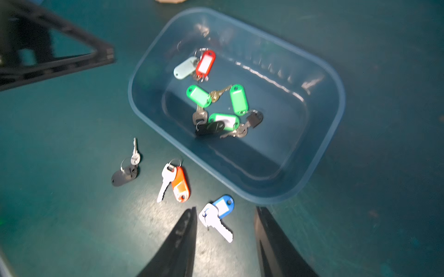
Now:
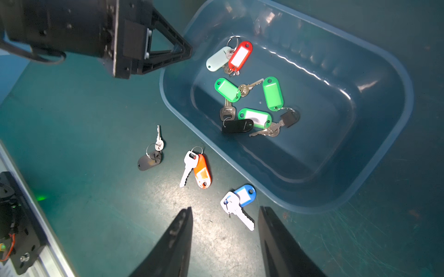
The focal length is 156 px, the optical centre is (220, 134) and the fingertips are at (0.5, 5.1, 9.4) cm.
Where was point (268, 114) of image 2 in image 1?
[236, 116]
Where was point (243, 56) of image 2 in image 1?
[208, 64]
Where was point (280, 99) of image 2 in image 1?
[245, 104]
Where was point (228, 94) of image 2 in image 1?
[199, 100]
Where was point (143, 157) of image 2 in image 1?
[118, 172]
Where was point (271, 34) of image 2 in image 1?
[235, 48]
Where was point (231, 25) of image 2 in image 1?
[198, 38]
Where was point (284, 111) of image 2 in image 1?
[249, 114]
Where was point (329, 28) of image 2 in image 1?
[280, 42]
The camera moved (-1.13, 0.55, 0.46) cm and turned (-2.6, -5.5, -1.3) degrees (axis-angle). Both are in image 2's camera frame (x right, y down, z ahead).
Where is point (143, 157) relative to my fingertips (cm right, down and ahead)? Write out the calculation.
Match in image 1: (118, 172)
Lens distortion: small
With the camera's turn undone = (118, 172) rotated by (2.6, 5.5, 1.3) degrees = (138, 161)
Parallax in x = 138 - 143 = -5 px, too small to triangulate
Depth ≈ 26.8 cm
Right of the camera ≈ -13.3 cm
Down from the camera ≈ 3.8 cm
From the fingertips = (right, down, depth) - fingertips = (-13.3, 3.8, 26.8) - (0.5, 5.1, 9.4) = (-13.8, -1.3, 17.4) cm
Between the fingers? no
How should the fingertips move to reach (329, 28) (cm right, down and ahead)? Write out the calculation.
Match in image 1: (280, 42)
Lens distortion: small, but non-square pixels can throw off triangulation
Depth ≈ 16.4 cm
Right of the camera ≈ 11.5 cm
Down from the camera ≈ -10.4 cm
From the fingertips = (right, down, depth) - fingertips = (11.5, -10.4, 16.4) - (0.5, 5.1, 9.4) = (11.0, -15.5, 7.0) cm
Between the fingers? no
